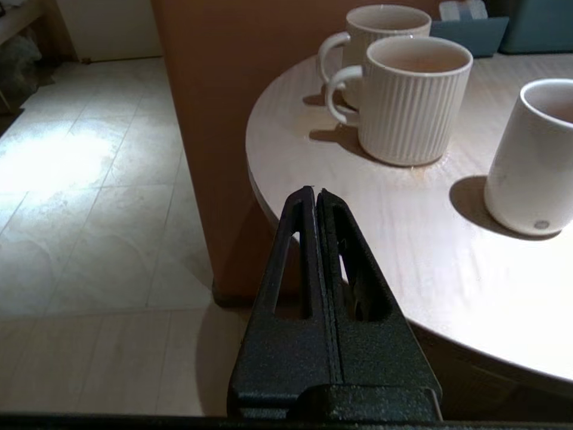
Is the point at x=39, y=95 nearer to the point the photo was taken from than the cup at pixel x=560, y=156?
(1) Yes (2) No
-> 2
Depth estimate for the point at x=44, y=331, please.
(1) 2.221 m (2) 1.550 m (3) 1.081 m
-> 3
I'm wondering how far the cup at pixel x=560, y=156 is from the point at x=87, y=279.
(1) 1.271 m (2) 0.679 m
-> 1
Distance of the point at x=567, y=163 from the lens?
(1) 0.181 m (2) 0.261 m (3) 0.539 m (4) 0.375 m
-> 2
